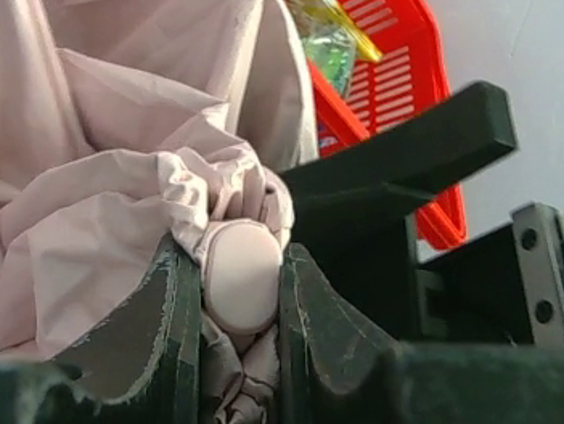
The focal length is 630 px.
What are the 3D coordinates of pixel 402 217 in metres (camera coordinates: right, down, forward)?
(0.038, 0.002, 0.202)

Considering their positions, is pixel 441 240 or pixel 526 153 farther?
pixel 526 153

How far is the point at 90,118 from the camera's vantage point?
19.8 centimetres

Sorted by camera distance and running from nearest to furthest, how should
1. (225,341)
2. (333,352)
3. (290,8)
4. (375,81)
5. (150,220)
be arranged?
(333,352)
(225,341)
(150,220)
(290,8)
(375,81)

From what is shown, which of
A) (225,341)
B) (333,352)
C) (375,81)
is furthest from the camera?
(375,81)

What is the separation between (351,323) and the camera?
0.092 metres

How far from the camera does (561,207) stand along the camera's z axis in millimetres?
742

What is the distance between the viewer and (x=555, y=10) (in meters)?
0.664

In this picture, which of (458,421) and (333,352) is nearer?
(458,421)

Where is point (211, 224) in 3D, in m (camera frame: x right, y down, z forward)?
(-0.014, 0.002, 0.129)

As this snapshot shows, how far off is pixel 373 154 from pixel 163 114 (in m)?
0.063

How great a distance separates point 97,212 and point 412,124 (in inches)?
3.65

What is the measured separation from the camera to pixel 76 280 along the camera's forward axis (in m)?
0.150

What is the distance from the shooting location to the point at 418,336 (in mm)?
190

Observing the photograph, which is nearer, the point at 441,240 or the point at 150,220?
the point at 150,220

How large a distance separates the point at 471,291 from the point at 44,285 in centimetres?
12.3

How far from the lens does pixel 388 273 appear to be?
0.670ft

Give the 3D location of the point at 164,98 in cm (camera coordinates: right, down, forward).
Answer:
(-3.4, -3.3, 18.2)

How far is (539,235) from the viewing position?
0.553 feet

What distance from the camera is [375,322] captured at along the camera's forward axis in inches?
8.02

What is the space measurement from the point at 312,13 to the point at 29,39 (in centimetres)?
32.5

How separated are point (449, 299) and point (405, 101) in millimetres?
498
